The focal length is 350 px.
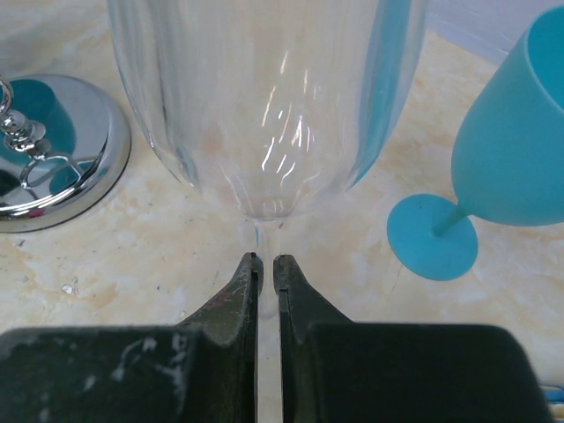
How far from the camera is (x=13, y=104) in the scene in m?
0.272

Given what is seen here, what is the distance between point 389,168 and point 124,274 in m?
0.232

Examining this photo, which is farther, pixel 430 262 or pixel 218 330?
pixel 430 262

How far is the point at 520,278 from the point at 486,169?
0.518ft

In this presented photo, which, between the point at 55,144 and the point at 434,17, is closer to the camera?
the point at 55,144

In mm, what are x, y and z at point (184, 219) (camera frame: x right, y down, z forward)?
(-76, 4, 271)

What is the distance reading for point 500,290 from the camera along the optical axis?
26.3cm

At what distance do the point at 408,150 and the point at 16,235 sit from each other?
0.330 m

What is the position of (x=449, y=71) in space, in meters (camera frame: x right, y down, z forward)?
(0.178, -0.151, 0.363)

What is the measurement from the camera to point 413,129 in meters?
0.326

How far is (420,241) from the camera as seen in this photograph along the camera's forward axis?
0.274m

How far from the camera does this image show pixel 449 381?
0.031 m

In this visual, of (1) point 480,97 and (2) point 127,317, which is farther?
(2) point 127,317

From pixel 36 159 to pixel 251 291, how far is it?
0.804 ft

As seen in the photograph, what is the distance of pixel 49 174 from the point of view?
256 millimetres

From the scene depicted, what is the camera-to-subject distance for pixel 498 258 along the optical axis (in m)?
0.275

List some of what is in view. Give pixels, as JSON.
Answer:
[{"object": "clear wine glass", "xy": [264, 97]}]

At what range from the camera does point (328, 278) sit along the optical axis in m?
0.258
